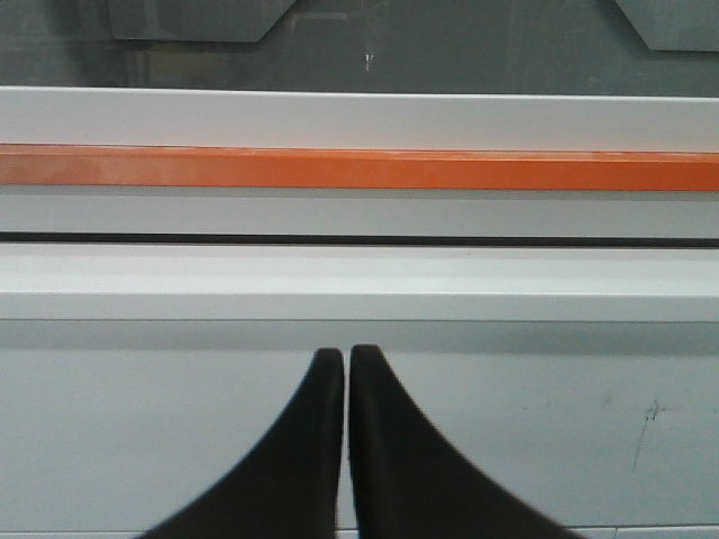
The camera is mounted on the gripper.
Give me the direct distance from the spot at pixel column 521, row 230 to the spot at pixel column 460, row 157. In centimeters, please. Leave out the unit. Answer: 7.7
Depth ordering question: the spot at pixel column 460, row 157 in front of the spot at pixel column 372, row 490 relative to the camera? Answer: no
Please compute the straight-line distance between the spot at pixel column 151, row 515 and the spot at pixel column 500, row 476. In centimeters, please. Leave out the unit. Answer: 25.4
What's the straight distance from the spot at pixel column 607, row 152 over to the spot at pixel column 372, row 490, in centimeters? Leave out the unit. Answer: 36.8
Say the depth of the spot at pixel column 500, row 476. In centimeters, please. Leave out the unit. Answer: 40.6
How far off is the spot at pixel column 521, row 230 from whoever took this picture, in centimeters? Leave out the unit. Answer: 39.4
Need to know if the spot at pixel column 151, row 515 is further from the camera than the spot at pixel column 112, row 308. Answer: yes
